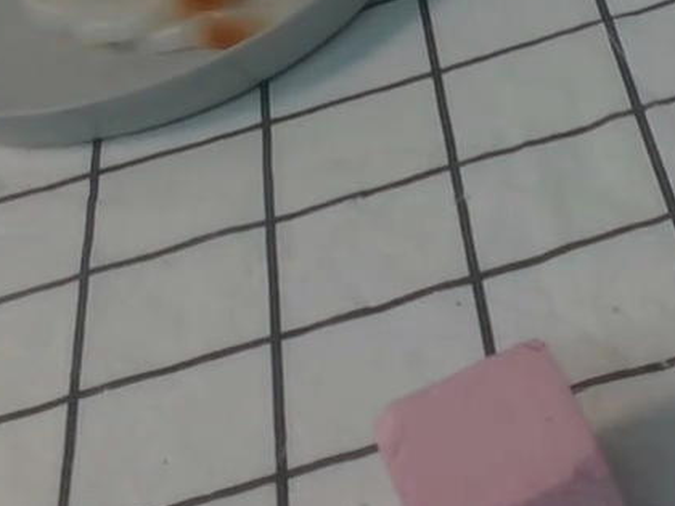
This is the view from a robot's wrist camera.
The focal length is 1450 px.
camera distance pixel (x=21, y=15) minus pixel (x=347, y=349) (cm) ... 13.6
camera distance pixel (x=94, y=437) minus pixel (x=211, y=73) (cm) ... -6.0
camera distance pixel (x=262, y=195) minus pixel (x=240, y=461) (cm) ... 5.9
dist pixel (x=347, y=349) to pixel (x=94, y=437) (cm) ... 6.0
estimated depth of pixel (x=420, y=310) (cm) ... 33.1
